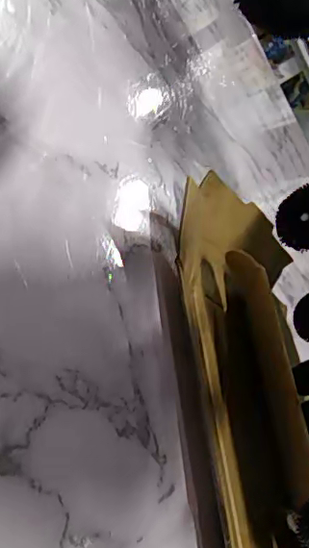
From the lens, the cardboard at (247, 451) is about 19.3 cm away.
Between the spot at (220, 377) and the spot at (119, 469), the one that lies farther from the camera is the spot at (220, 377).
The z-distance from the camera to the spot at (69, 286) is 15.2 cm.
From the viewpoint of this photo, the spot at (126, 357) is 16.3 cm away.
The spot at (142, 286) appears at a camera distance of 19.0 cm.
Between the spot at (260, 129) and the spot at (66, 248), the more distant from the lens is the spot at (260, 129).
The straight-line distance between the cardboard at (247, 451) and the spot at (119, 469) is 7.2 cm.
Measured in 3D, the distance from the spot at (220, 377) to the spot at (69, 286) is 8.0 cm.
